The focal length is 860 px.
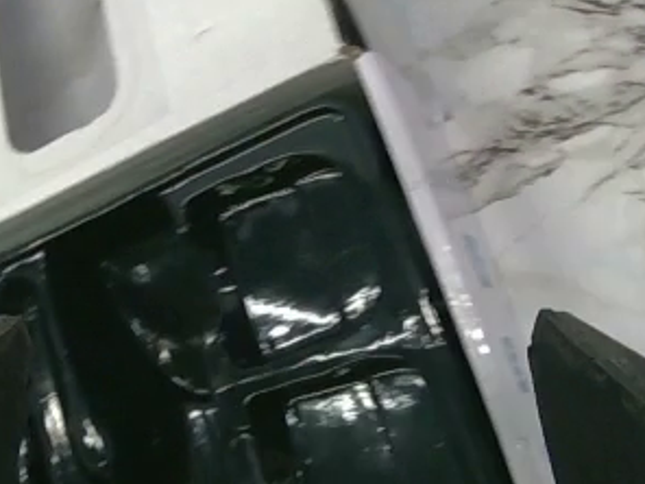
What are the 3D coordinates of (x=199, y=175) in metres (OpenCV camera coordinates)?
(-0.036, -0.020, 0.251)

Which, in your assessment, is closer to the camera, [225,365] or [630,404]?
[630,404]

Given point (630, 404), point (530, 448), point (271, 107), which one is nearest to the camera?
point (630, 404)

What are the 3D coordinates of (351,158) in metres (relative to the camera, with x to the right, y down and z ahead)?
(0.008, -0.023, 0.233)

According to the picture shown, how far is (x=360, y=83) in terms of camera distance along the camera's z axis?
9.13 inches

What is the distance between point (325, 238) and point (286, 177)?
0.068 ft

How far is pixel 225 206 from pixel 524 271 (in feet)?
0.309

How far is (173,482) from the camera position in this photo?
0.825 ft

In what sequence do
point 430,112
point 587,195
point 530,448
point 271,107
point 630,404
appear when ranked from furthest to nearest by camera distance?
point 430,112 > point 587,195 > point 271,107 > point 530,448 > point 630,404

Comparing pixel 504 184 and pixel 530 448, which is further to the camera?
pixel 504 184

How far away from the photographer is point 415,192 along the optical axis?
0.218 m

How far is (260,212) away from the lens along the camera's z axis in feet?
0.805

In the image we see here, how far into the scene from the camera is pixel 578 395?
121 millimetres

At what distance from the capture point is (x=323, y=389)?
0.775ft

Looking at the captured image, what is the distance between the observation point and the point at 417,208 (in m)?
0.220

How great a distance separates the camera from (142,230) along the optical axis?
25.9 cm

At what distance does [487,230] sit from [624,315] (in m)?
0.048

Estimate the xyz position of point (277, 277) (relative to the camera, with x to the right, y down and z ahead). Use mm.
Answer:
(-13, 10, 243)

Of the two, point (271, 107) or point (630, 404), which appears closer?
point (630, 404)

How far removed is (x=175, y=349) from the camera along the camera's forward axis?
0.254 metres

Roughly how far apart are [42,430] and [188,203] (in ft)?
0.282

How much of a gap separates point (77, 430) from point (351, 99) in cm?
13.1
